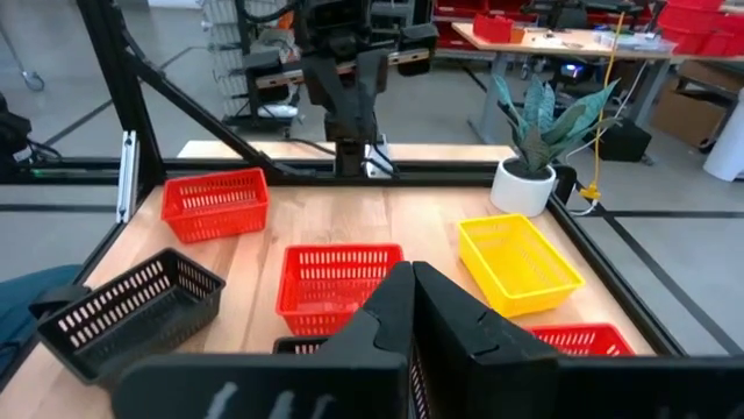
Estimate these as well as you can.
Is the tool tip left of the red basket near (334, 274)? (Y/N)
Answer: N
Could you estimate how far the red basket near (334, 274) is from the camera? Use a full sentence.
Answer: Relative to the camera, the red basket near (334, 274) sits at a depth of 19.9 inches.
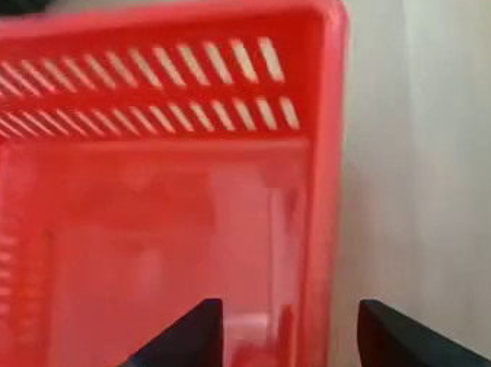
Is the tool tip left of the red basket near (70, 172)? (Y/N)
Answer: N
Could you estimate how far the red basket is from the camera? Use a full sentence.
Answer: Relative to the camera, the red basket sits at a depth of 7.0 inches.
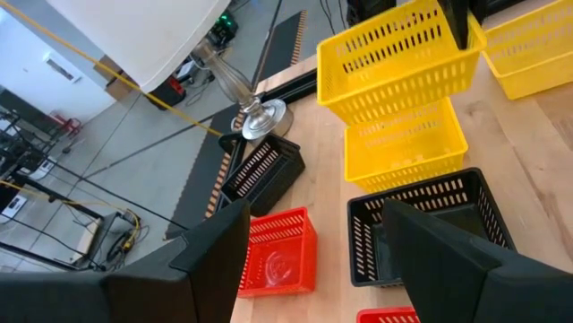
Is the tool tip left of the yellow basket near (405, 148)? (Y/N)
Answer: Y
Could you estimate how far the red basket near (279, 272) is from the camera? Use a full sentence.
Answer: Relative to the camera, the red basket near (279, 272) sits at a depth of 17.2 inches.
